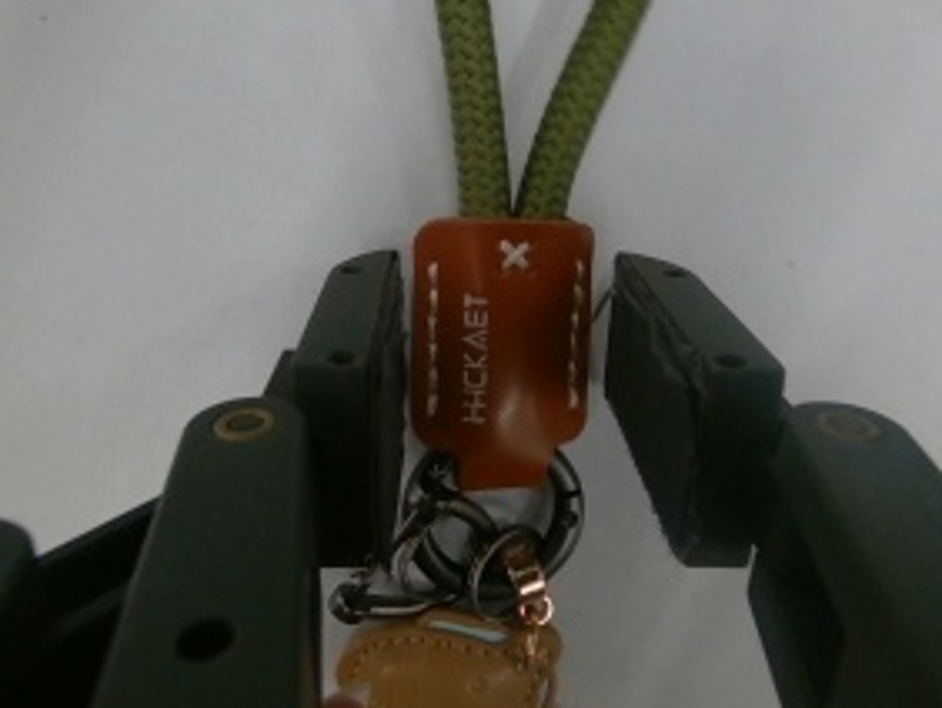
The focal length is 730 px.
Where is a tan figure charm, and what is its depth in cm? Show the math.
Pixel: (452, 669)
Edges: (339, 666), (552, 666)
Size in pixels = 552 − 339 = 213 px
Physical size ≈ 3.0 cm
Distance = focal length × physical size ÷ size in pixels = 730 × 3.0 ÷ 213 = 10.3 cm
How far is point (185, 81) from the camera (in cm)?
10.1
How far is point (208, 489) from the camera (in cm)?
6.3
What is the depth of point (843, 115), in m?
0.112
